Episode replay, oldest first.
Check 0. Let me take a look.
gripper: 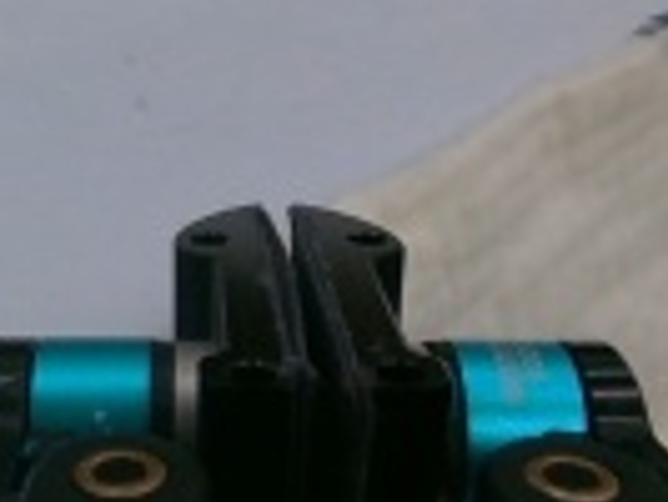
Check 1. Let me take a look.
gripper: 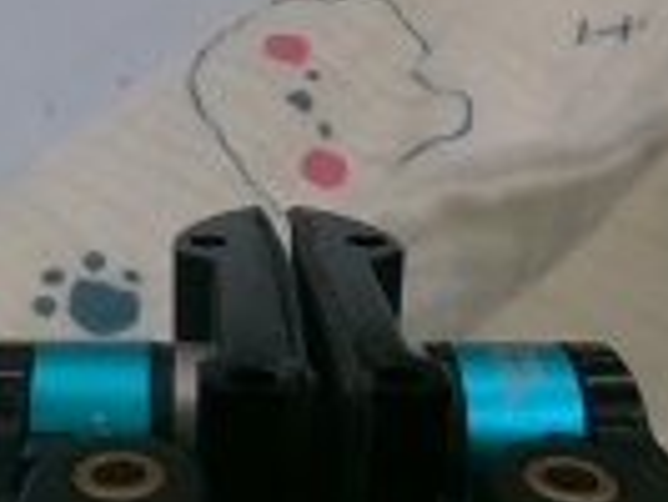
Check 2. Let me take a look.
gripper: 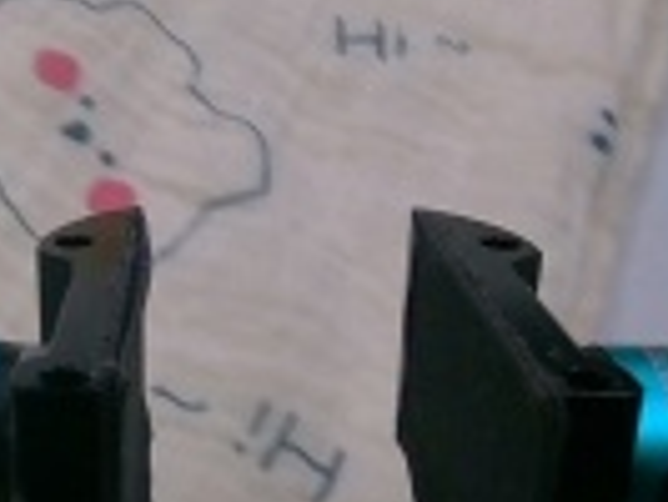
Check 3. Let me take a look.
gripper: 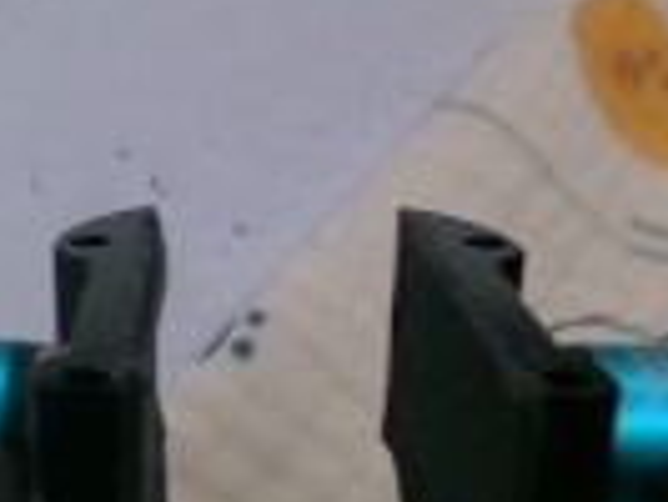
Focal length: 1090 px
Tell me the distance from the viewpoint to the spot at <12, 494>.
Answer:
67 millimetres
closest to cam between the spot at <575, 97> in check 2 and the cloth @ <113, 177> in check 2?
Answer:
the cloth @ <113, 177> in check 2
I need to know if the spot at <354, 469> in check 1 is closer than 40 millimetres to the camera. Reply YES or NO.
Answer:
NO
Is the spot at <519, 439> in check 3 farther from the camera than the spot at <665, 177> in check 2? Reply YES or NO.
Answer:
NO
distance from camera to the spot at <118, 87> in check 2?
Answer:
192 millimetres
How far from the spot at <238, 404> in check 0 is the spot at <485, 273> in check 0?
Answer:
128 millimetres
